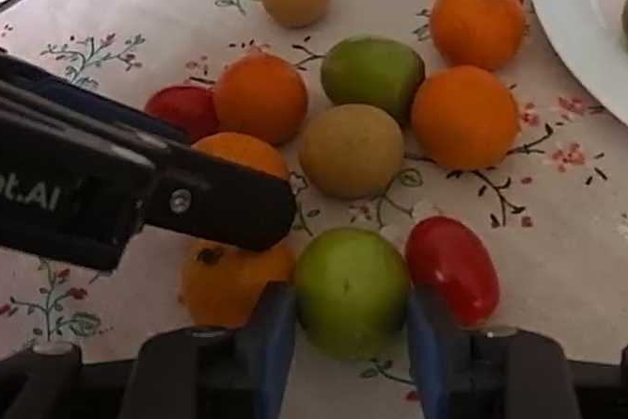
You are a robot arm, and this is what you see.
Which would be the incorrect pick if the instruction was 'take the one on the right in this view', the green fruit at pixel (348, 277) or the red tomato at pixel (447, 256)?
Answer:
The green fruit.
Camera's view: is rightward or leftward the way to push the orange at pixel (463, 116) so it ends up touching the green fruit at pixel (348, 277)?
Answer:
Leftward.
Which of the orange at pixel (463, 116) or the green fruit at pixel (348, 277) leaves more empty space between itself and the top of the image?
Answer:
The green fruit.
